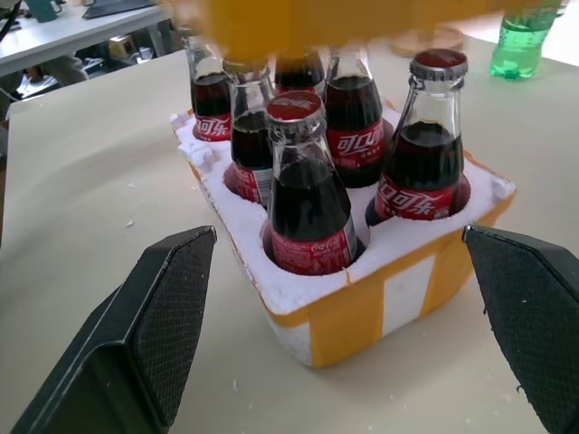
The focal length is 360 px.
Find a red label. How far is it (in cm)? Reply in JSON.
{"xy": [355, 149], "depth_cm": 25.4}
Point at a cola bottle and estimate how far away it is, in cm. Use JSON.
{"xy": [314, 241], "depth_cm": 18.3}
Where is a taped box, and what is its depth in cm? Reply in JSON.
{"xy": [324, 318], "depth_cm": 19.7}
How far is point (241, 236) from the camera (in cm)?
22.4
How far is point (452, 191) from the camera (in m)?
0.203
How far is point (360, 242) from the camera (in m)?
0.215
